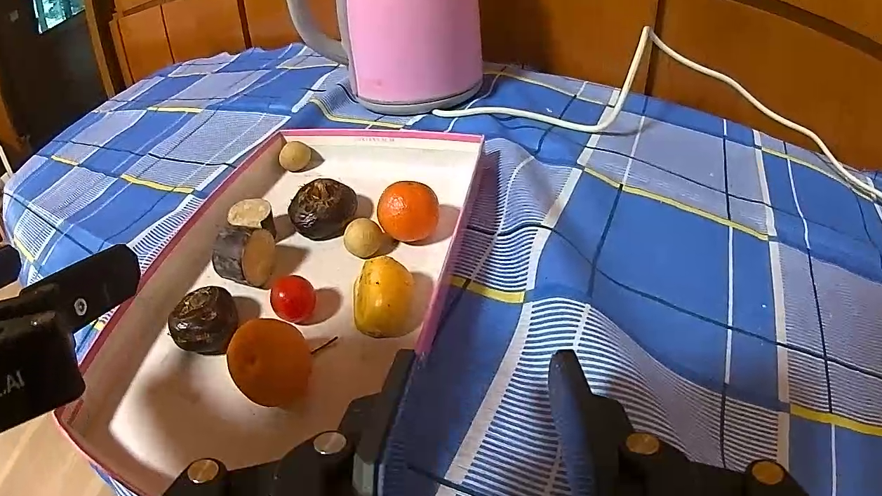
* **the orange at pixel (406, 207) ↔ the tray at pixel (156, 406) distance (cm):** 19.2
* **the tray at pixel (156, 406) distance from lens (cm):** 17.4
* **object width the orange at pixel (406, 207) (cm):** 3.8
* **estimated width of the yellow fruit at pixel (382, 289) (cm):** 3.1
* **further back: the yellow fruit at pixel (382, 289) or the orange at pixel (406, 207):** orange
